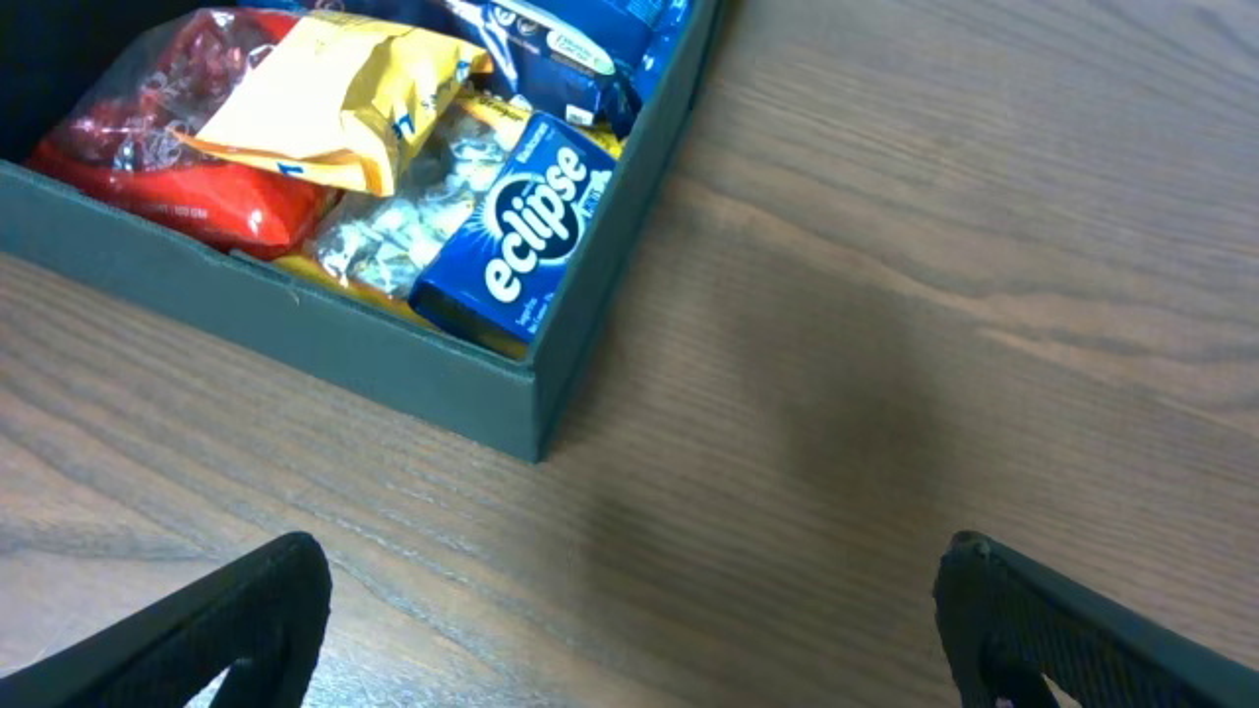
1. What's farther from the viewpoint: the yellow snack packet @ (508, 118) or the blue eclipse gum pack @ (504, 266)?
The yellow snack packet
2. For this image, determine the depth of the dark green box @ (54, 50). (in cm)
Approximately 20.4 cm
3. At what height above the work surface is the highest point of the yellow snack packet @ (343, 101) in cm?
Approximately 7.4 cm
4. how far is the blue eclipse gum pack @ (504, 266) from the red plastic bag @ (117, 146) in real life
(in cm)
Approximately 13.5 cm
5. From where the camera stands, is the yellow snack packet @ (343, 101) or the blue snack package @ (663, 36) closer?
The yellow snack packet
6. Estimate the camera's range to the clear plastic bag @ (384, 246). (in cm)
Approximately 20.6 cm
